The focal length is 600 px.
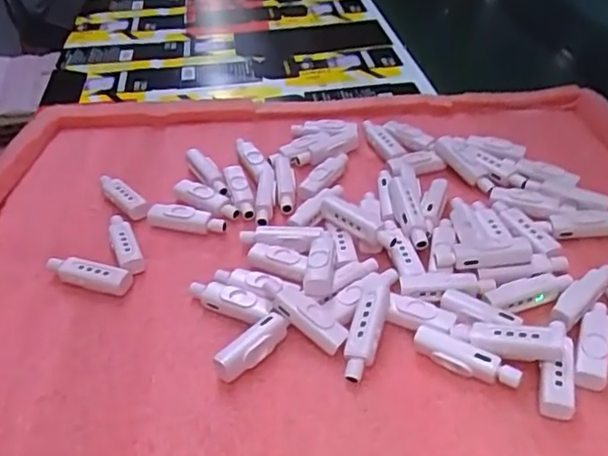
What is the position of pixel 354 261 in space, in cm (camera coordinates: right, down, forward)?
(3.1, 2.1, 37.3)

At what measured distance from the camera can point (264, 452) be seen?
0.287 meters

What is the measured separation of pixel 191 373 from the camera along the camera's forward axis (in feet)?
1.074

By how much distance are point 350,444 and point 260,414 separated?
0.048 meters

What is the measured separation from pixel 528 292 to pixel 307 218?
0.492ft

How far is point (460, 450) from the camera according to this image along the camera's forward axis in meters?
0.285

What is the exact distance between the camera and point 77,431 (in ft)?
0.983

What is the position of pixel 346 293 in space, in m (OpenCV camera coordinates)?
(0.025, 0.039, 0.352)

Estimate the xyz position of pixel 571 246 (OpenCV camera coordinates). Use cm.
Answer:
(17.7, 1.2, 39.4)

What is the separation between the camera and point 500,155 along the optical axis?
462 millimetres

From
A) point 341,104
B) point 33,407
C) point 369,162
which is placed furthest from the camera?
point 341,104

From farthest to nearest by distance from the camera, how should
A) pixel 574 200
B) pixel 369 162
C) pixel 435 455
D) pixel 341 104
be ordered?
1. pixel 341 104
2. pixel 369 162
3. pixel 574 200
4. pixel 435 455

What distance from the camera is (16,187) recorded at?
460 mm

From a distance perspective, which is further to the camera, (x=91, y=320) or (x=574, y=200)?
(x=574, y=200)

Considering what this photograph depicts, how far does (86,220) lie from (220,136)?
0.516ft

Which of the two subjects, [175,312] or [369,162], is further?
[369,162]

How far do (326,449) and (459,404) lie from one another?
0.073m

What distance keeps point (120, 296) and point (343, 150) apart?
0.216 meters

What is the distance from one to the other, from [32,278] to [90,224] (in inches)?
2.27

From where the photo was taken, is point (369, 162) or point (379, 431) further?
point (369, 162)

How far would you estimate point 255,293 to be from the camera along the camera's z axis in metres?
0.354

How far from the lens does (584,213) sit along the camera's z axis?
40.1cm

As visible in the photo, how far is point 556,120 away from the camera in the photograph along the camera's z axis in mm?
534
